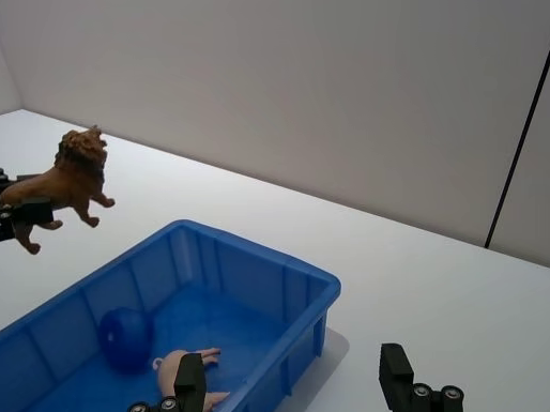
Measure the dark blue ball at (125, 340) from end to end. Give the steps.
True span ≈ 5.1 cm
Edges: (125, 308), (125, 371)
Span in the image = 371 - 308 = 63 px
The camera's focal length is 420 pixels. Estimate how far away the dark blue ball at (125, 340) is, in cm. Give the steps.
Distance = focal length × true span / span in the image = 420 × 5.1 / 63 = 34.0 cm
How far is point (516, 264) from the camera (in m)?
0.453
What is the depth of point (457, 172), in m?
0.462
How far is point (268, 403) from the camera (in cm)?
30.0
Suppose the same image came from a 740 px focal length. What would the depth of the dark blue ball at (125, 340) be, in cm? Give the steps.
Distance = focal length × true span / span in the image = 740 × 5.1 / 63 = 59.9 cm
